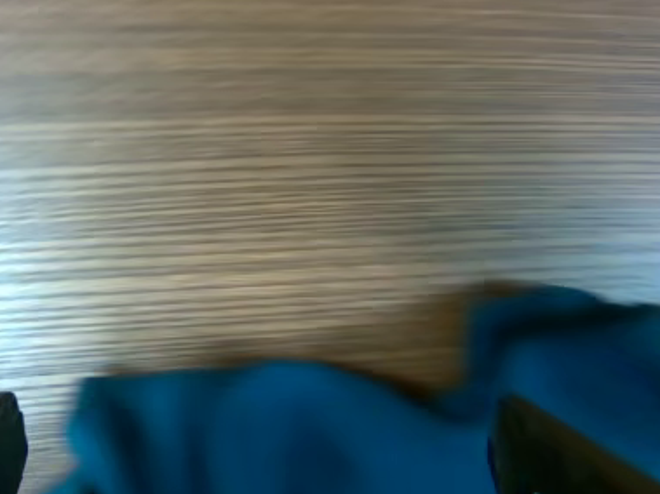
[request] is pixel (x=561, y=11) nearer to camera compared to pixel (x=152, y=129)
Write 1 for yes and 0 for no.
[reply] 0
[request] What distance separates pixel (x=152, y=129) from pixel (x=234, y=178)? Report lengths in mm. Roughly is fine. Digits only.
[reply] 28
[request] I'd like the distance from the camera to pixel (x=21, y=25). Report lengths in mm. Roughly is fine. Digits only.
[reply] 154
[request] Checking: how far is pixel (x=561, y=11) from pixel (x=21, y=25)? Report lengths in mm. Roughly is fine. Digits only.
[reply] 171
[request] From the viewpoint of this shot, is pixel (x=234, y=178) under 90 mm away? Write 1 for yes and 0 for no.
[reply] 0
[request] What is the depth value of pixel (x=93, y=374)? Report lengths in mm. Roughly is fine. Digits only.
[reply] 157
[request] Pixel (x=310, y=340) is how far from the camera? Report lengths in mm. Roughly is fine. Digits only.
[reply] 172
